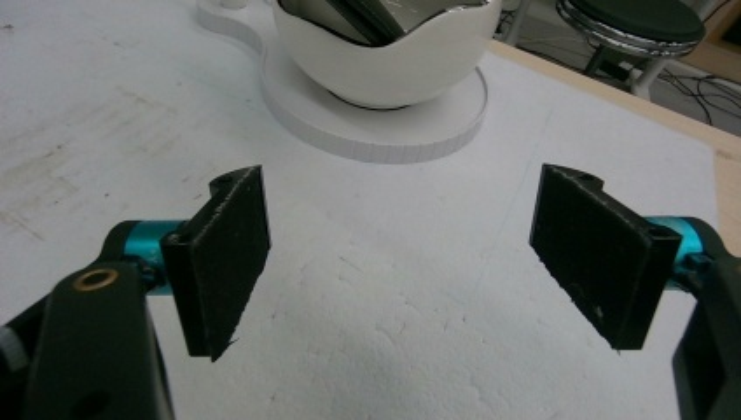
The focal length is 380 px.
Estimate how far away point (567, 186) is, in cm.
9.7
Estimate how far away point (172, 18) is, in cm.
31.2
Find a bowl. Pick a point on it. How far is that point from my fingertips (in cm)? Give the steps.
Where the fingertips would meet: pixel (400, 231), depth ≈ 11.2 cm
Bowl: pixel (387, 76), depth ≈ 20.0 cm
Ahead = object depth − fingertip depth = 20.0 − 11.2 = 8.8 cm
Right of the fingertips ≈ 0.0 cm
Down from the fingertips ≈ -7.7 cm
Straight-line distance = √(ahead² + right² + down²) = √(8.8² + 0.0² + (-7.7)²) = 11.7 cm
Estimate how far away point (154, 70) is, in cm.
26.4
